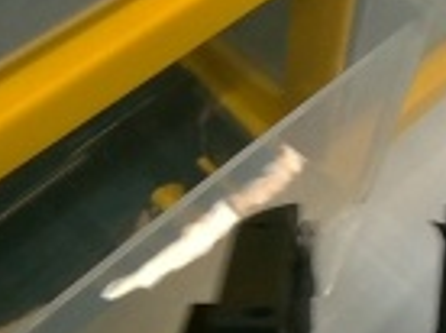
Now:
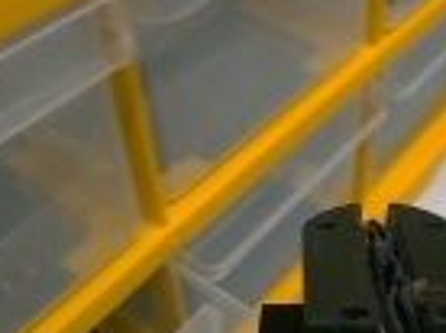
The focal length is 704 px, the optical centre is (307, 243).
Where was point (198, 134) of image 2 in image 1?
out of view
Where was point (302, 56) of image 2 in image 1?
out of view
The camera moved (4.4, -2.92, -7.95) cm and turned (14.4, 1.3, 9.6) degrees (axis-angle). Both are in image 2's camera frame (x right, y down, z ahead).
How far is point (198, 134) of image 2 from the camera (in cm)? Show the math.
In image 1: out of view, so can't triangulate
Estimated depth ≈ 21.5 cm
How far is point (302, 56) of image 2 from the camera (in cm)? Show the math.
In image 1: out of view, so can't triangulate
Estimated depth ≈ 24.5 cm
